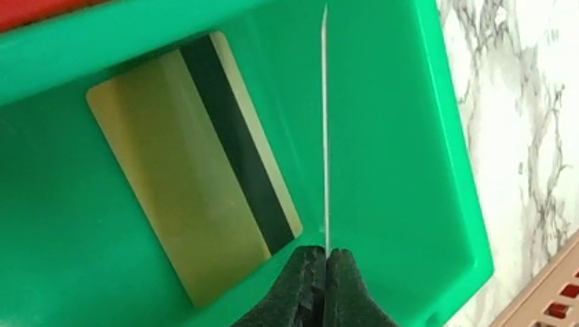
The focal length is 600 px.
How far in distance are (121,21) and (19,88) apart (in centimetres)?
2.2

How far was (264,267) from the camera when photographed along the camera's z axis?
9.02 inches

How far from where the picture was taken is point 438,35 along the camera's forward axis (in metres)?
0.168

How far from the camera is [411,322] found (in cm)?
17.4

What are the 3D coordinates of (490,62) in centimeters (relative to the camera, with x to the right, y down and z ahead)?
(11.0, -5.5, 32.0)

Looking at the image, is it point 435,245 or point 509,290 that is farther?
point 509,290

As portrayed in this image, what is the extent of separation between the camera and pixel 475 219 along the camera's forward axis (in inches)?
7.24

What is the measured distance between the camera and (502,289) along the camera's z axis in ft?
1.125

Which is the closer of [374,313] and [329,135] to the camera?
[374,313]

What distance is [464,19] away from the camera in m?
0.304

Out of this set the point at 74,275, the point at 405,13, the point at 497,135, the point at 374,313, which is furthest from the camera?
the point at 497,135

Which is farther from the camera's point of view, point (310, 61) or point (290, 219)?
point (290, 219)

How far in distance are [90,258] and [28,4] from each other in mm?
104

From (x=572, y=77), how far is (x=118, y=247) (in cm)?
31.5

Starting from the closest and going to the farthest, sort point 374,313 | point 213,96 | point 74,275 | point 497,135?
point 374,313
point 74,275
point 213,96
point 497,135

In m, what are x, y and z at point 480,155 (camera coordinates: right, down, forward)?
(0.106, -0.004, 0.321)

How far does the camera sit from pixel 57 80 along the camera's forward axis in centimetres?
10.8

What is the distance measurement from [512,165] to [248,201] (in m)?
0.189

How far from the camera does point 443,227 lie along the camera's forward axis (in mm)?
189

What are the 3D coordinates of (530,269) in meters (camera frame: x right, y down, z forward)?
(0.152, 0.067, 0.361)

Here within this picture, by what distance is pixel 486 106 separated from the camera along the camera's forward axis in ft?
1.051

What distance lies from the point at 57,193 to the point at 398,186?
0.106 m
